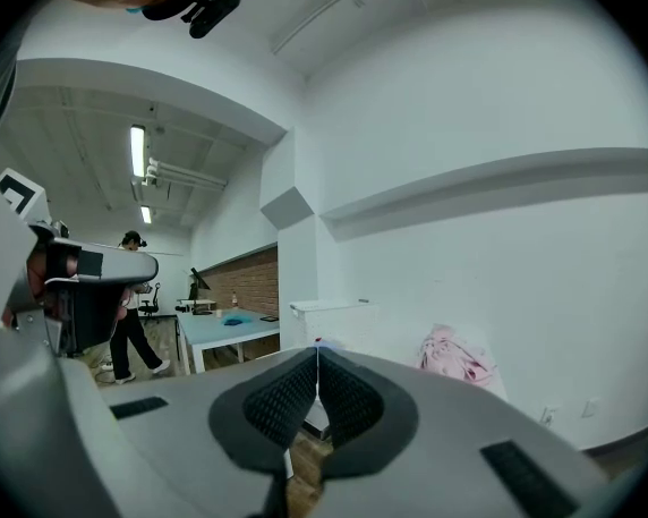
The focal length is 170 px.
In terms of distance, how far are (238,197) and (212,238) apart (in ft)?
4.017

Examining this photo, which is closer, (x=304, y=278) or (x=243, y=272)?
(x=304, y=278)

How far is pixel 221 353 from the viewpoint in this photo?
85.15 inches

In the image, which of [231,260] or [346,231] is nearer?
[346,231]

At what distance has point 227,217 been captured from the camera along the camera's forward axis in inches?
90.64

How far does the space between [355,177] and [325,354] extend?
3.076 ft

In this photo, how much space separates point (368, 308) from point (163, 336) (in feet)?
13.887

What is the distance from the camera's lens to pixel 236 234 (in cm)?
198.1

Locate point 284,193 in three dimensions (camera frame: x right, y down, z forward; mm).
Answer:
(-232, -396, 981)

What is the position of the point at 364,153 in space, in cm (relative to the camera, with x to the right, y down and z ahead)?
(22.0, -57.1, 84.2)

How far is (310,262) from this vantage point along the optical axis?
1.000m

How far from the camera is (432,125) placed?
606mm

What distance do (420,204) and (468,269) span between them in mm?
382

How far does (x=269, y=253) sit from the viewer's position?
66.43 inches

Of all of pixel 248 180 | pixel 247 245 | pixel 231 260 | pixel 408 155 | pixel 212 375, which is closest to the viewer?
pixel 212 375

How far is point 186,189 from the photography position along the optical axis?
9.403 feet

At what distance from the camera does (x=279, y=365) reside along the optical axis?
81mm

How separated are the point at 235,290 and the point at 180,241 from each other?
13.629 ft

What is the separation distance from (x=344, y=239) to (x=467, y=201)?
0.697m

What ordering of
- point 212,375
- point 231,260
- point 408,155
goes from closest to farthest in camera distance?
point 212,375
point 408,155
point 231,260

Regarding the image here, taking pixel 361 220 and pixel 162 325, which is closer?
pixel 361 220

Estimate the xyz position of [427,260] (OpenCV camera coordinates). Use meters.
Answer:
(0.496, 0.002, 0.756)

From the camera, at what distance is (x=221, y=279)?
8.591ft
